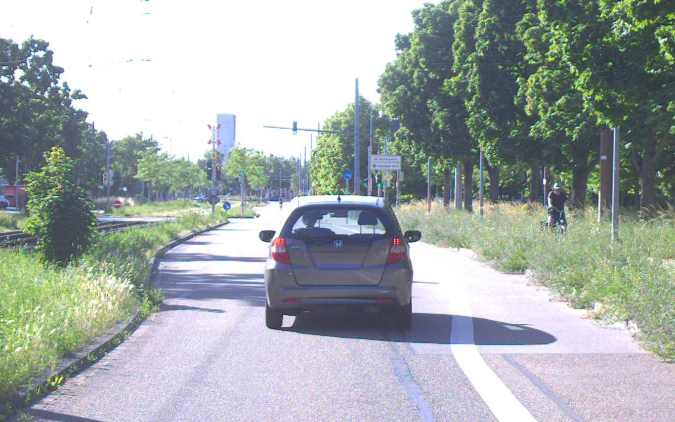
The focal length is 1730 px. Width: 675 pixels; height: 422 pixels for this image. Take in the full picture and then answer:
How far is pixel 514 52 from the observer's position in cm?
5982

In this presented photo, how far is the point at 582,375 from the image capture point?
47.5 ft

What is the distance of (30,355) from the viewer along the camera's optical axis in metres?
13.2

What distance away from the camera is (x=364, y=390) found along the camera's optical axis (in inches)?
527

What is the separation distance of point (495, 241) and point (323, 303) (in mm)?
22219

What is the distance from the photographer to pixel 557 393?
1331 cm

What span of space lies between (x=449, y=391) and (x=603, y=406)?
1.46 meters

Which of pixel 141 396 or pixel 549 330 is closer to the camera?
pixel 141 396

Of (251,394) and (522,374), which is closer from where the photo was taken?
(251,394)

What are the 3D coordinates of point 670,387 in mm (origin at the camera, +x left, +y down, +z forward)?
(-2621, 1386, 13601)

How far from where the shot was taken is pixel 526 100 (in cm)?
6019

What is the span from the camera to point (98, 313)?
58.0ft

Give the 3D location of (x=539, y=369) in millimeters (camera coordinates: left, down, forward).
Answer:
(-1747, 1362, 15001)

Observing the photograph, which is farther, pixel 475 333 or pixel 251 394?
pixel 475 333

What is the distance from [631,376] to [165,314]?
8359mm

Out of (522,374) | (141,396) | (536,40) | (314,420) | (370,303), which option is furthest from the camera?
(536,40)

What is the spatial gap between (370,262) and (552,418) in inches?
269

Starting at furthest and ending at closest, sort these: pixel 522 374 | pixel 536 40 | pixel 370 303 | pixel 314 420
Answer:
pixel 536 40
pixel 370 303
pixel 522 374
pixel 314 420

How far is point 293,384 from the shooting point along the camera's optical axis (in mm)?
13740

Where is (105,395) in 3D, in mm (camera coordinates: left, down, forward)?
(1714, 1357, 12845)

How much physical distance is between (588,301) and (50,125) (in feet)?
192

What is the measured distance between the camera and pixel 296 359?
52.0 ft

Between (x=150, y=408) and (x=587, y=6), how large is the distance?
26083 mm
